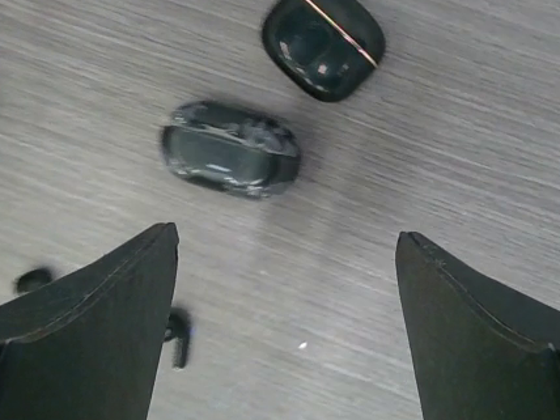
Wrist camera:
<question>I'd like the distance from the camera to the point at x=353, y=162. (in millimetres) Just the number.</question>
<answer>244</answer>
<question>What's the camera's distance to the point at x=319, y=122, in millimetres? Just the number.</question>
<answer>244</answer>
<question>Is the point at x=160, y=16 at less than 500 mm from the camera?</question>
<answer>yes</answer>
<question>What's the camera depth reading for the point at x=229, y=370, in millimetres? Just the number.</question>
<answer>269</answer>
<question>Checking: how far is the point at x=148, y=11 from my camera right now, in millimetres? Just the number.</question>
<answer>250</answer>
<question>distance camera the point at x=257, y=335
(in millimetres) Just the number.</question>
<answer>264</answer>
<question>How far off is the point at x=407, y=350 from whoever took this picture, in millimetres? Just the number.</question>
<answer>253</answer>
